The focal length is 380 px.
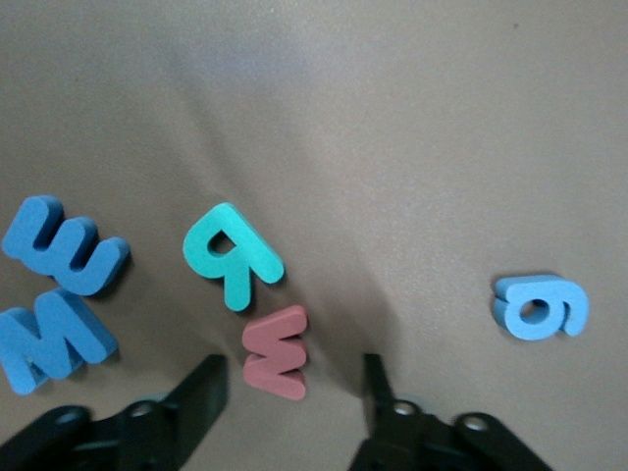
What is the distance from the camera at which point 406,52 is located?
0.433 feet

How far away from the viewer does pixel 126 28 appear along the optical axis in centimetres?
12.8

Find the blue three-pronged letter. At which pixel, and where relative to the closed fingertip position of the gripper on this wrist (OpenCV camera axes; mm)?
(67,249), offset (-77, -59, -32)

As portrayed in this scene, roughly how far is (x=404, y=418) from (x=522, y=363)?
0.07 metres

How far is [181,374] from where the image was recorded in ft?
0.49

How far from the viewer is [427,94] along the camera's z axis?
13.5cm

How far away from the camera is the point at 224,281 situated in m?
0.14

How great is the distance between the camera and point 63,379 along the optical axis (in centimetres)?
14.8

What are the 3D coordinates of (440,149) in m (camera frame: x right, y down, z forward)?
(0.045, -0.033, 0.138)

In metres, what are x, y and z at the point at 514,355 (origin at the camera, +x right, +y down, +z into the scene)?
(0.081, 0.047, 0.154)

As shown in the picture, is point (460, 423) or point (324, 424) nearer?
point (460, 423)

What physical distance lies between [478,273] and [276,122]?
0.10 metres

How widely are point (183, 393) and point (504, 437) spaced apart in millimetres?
96

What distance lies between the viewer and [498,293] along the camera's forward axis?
0.15m

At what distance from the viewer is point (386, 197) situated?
141 mm

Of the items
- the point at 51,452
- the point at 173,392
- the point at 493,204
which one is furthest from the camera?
the point at 493,204

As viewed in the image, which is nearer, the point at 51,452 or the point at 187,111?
the point at 51,452
